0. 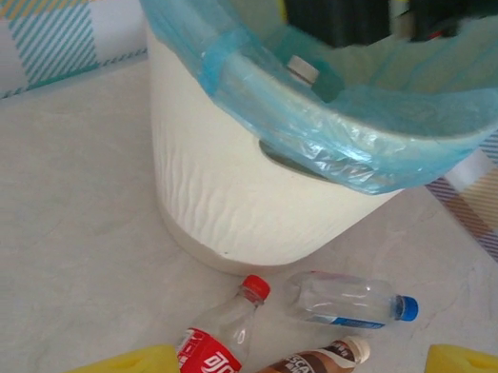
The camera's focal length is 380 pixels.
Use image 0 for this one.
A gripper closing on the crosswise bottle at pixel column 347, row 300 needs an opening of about 5.7 cm.
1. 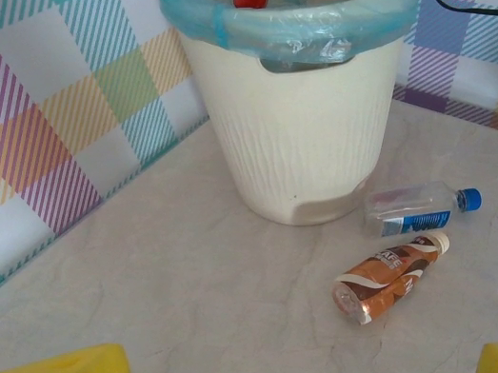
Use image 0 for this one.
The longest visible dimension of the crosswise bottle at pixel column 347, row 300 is 16.6 cm.
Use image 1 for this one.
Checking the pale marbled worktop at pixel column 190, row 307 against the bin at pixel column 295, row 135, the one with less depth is the bin.
